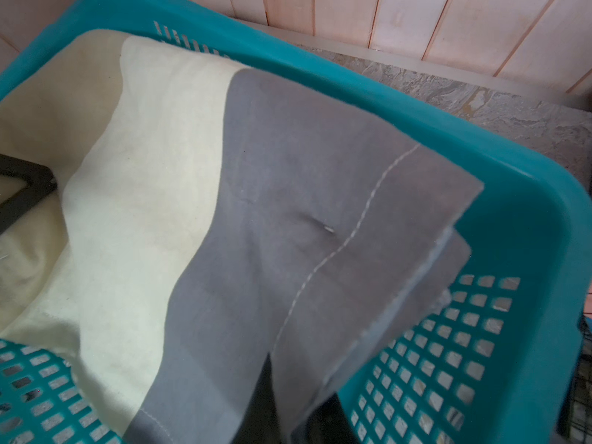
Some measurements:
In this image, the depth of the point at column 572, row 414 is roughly 16 centimetres.
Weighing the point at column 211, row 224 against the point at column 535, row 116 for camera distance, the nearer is the point at column 211, row 224.
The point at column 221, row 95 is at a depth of 11 centimetres.
